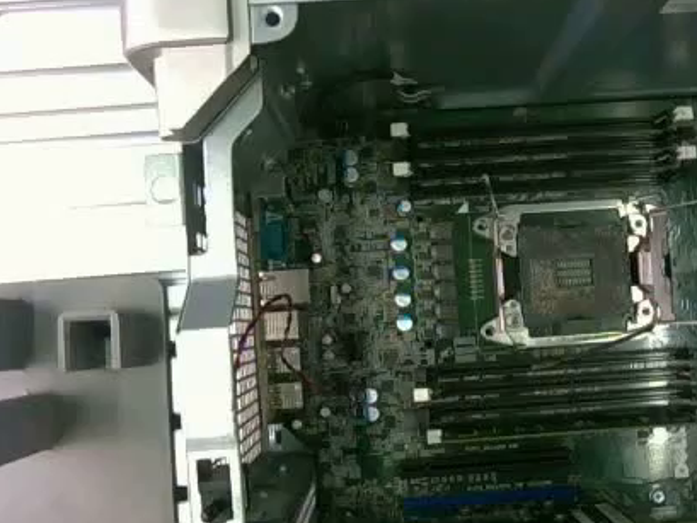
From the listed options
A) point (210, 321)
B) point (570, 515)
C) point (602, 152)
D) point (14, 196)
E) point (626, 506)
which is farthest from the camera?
point (14, 196)

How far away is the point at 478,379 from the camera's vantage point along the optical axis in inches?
13.75

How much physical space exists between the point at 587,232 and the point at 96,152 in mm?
274

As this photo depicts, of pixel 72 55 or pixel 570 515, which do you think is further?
pixel 72 55

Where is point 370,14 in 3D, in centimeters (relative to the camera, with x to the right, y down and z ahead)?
(0.8, -8.4, 23.4)

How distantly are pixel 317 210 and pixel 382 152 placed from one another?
47 mm

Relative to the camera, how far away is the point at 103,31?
1.300 ft

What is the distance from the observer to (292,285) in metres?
0.33

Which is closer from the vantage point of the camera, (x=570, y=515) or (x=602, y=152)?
(x=570, y=515)

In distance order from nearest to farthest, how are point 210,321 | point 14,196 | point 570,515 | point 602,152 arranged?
point 210,321
point 570,515
point 602,152
point 14,196

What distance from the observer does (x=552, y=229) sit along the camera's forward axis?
352 millimetres

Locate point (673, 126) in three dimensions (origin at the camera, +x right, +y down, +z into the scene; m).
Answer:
(0.170, -0.071, 0.342)

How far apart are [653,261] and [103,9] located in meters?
0.33

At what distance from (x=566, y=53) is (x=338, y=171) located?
13.1cm

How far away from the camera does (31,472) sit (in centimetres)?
37.2

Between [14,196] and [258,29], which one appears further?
[14,196]

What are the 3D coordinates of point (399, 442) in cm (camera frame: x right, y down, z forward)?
(2.7, 9.5, 35.0)

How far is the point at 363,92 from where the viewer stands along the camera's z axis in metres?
0.33

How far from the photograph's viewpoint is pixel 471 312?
35.4 cm

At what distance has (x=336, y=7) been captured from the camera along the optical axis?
0.734ft

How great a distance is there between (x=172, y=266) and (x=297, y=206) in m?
0.08

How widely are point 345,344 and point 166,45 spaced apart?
185 mm

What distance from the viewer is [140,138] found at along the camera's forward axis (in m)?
0.39
